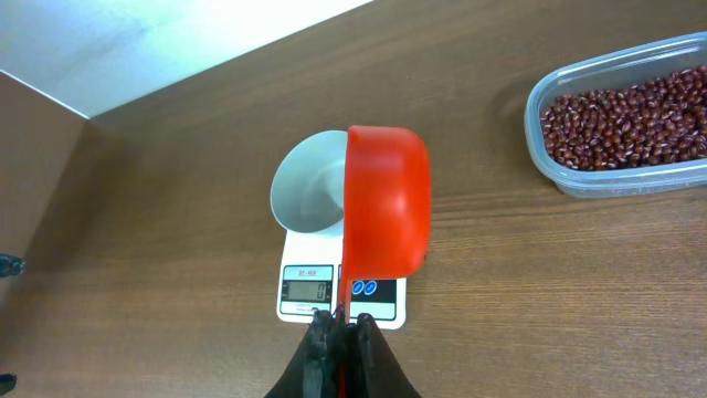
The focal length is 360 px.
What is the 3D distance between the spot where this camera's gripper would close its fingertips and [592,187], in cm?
25.9

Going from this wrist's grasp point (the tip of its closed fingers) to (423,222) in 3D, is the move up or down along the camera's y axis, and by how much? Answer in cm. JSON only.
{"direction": "up", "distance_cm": 2.8}

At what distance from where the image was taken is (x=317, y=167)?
1.397 feet

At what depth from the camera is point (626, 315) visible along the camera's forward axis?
282 mm

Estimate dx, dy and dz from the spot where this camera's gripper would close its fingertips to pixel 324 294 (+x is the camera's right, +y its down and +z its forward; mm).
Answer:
(-29, 70, 299)

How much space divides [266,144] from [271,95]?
104mm

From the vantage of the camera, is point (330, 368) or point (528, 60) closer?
point (330, 368)

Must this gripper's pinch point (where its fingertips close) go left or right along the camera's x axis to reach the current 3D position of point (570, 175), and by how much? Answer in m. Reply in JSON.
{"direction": "right", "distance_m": 0.170}

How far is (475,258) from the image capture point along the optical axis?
1.160 ft

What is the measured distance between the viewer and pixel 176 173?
2.146ft

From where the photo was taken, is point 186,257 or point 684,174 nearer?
point 684,174

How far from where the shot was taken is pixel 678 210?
0.968ft

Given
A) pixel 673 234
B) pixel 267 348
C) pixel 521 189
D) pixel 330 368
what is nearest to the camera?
pixel 330 368

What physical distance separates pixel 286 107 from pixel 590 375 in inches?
20.18

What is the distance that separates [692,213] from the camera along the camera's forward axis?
29.0 cm

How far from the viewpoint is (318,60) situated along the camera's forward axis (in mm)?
601

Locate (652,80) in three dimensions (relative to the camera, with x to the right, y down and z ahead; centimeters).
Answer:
(25.7, -10.1, 30.2)

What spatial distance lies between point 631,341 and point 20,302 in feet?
3.25

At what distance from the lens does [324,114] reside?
540 mm

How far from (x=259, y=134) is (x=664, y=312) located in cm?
54.0

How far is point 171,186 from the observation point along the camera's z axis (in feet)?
2.11

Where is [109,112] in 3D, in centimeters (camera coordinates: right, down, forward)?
(-61.4, -22.0, 90.7)

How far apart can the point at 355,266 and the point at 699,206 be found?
342mm

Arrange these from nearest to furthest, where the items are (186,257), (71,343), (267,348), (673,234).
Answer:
(673,234) → (267,348) → (186,257) → (71,343)

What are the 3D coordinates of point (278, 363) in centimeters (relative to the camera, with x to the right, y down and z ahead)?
(-8.1, 18.6, 40.3)

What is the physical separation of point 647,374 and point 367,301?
0.23 metres
